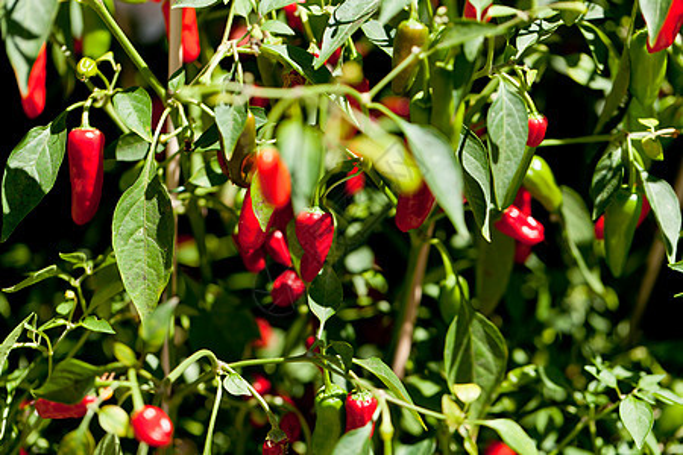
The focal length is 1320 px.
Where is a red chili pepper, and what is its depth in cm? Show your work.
Position in the image: (85, 172)
Opposite edges: (84, 223), (87, 128)
Apparent size = √((87 - 84)² + (223 - 128)²) = 95 px
Real size ≈ 3.9 cm
Distance = focal length · real size / apparent size = 1320 · 3.9 / 95 = 54.2 cm
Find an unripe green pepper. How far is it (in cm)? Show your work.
Position in the image: (620, 228)
Opposite edges: (613, 275), (627, 190)
Apparent size = √((627 - 613)² + (275 - 190)²) = 86 px
Real size ≈ 3.8 cm
Distance = focal length · real size / apparent size = 1320 · 3.8 / 86 = 58.3 cm
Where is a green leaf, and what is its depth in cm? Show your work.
Position in the image: (144, 238)
Opposite edges: (143, 319), (149, 153)
Apparent size = √((149 - 143)² + (319 - 153)²) = 166 px
Real size ≈ 6.3 cm
Distance = focal length · real size / apparent size = 1320 · 6.3 / 166 = 50.1 cm
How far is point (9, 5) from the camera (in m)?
0.449
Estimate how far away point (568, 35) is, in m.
0.733
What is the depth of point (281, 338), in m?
0.715
